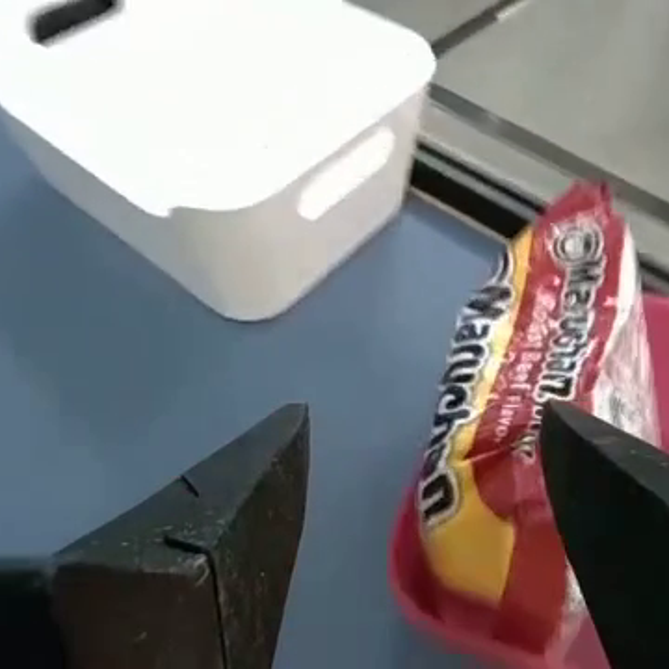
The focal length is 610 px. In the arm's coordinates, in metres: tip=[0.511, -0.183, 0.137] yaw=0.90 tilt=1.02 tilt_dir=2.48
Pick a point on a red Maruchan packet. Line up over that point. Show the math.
Red Maruchan packet: at (524, 402)
Where the gripper would land: (429, 529)
Offset right in the picture ≈ 0.024 m
Offset up in the picture ≈ 0.027 m
Picture right, in the arm's axes = (cos(yaw), sin(yaw)) = (cos(0.90), sin(0.90)) = (0.622, 0.783)
Picture up, in the arm's axes = (-sin(yaw), cos(yaw)) = (-0.783, 0.622)
Move = offset right * picture right + offset up * picture up = 0.024 * (0.622, 0.783) + 0.027 * (-0.783, 0.622) = (-0.006, 0.036) m
Target = tip + move = (0.511, -0.183) + (-0.006, 0.036) = (0.505, -0.147) m
Length of the move = sqrt((-0.006)^2 + 0.036^2) = 0.036 m
Lined up already (within 0.02 m)? 0.036 >= 0.02, so no
